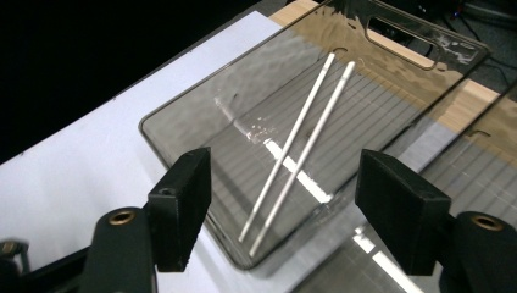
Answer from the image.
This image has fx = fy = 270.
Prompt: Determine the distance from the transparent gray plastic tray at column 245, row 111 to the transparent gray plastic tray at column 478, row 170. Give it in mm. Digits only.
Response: 233

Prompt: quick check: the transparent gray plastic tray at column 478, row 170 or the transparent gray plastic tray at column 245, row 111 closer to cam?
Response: transparent gray plastic tray at column 478, row 170

